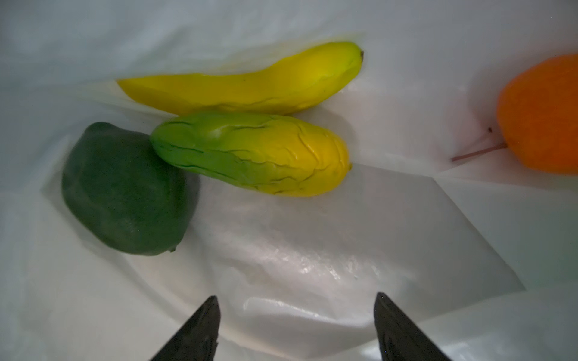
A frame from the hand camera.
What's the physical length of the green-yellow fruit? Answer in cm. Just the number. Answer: 12.5
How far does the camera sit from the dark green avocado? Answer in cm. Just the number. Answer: 11.9
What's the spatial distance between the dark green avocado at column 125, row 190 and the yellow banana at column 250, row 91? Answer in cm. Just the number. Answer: 9.3
